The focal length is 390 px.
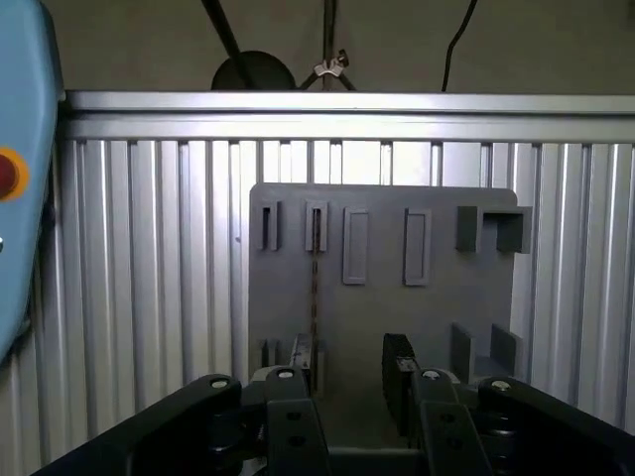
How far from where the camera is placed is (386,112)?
0.997 feet

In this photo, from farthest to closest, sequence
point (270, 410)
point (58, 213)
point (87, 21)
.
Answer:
1. point (87, 21)
2. point (58, 213)
3. point (270, 410)

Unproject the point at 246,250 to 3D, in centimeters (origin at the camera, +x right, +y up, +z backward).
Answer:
(-5.7, -0.6, -31.0)

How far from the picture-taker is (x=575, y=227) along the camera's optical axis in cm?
31.1

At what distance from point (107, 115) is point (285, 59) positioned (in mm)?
869

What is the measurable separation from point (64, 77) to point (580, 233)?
127.5 centimetres

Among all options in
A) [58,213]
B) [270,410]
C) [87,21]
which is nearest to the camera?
[270,410]

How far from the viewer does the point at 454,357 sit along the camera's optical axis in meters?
0.303

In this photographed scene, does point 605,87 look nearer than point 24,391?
No

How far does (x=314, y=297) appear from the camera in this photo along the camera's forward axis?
11.95 inches

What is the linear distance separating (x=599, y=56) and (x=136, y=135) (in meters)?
1.273

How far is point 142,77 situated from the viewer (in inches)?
42.26

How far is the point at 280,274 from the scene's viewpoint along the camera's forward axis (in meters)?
0.304

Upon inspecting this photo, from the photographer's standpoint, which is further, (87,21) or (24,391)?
(87,21)

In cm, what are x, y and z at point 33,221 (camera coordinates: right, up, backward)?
(-20.0, 1.4, -27.2)

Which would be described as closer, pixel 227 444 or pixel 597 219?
pixel 227 444

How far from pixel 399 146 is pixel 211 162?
147 mm

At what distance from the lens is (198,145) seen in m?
0.304

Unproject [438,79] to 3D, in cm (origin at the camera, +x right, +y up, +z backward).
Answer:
(32.8, 44.5, -106.7)

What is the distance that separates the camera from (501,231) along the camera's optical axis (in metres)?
0.298

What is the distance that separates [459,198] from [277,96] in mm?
161

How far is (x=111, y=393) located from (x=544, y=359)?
355mm

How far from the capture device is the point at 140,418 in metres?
0.088
